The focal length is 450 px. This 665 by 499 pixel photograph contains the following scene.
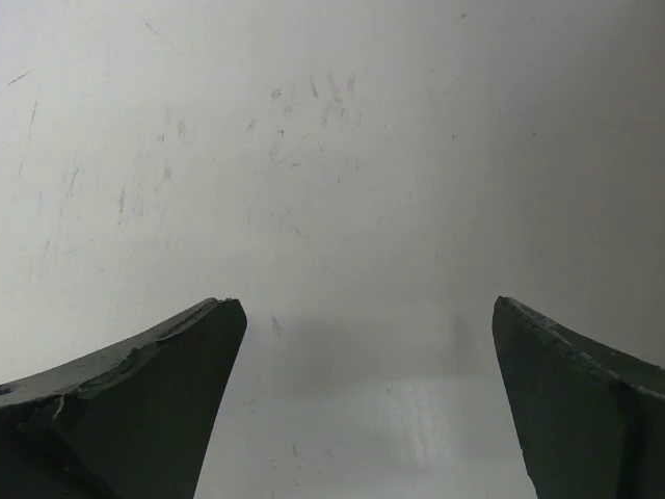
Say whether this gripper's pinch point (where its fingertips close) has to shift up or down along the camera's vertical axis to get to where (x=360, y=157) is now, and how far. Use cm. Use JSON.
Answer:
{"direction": "up", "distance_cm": 6.2}

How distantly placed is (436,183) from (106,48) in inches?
7.19

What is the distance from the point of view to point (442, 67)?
8.62 inches

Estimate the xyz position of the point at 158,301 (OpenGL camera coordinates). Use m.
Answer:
(-0.073, -0.022, -0.194)

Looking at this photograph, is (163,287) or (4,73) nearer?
(163,287)

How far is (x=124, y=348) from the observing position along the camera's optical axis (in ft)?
0.332

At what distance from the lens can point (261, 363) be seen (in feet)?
0.600

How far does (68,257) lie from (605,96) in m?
0.258

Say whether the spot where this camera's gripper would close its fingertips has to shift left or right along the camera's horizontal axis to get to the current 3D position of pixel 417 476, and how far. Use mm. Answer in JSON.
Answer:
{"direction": "right", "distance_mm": 22}

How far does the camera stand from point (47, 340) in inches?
7.61

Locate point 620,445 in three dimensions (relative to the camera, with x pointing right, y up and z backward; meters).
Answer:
(0.048, -0.032, -0.070)

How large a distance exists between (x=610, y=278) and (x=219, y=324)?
6.17 inches

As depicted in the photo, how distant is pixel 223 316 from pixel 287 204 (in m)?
0.073

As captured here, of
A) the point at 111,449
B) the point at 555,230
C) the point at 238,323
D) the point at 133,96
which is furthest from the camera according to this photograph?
the point at 133,96

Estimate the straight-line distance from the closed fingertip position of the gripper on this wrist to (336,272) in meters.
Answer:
0.045

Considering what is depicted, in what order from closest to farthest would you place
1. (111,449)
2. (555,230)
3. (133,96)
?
1. (111,449)
2. (555,230)
3. (133,96)

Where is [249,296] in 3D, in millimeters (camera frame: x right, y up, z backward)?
(-34, -20, -192)

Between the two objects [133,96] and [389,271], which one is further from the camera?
[133,96]

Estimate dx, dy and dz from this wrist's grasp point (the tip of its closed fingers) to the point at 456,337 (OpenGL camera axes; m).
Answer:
(0.040, -0.016, -0.030)

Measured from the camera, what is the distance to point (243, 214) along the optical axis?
203 millimetres

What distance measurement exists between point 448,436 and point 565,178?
0.123 meters

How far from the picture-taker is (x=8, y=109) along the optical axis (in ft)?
0.761

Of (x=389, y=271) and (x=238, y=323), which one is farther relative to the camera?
(x=389, y=271)

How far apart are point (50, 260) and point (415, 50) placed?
0.195 metres

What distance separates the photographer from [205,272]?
197 millimetres

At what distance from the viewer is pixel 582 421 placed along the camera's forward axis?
0.275 ft

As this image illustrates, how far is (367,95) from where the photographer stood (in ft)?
0.713
